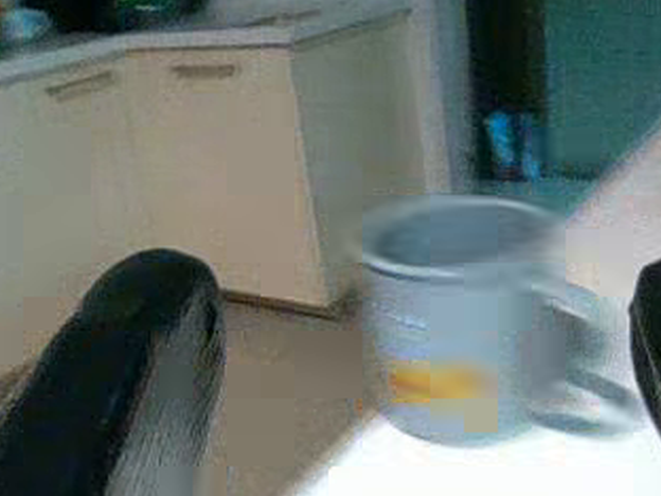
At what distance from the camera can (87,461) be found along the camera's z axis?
0.212ft

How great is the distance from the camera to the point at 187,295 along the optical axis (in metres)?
0.09

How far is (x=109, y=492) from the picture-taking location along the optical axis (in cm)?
6.5

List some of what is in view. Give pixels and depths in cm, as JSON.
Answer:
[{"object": "grey mug", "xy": [471, 316], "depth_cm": 31.6}]

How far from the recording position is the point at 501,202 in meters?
0.36

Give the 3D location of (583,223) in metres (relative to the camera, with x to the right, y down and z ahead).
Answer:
(0.161, -0.016, 0.541)

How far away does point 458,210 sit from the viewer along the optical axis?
0.37 meters

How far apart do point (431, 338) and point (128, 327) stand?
24.9cm

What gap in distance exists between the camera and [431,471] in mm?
328

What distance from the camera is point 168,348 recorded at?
0.08m

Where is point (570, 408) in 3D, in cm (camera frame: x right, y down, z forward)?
(9.9, 6.5, 35.2)

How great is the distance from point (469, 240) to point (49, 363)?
301mm

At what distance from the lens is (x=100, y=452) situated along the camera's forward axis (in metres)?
0.07
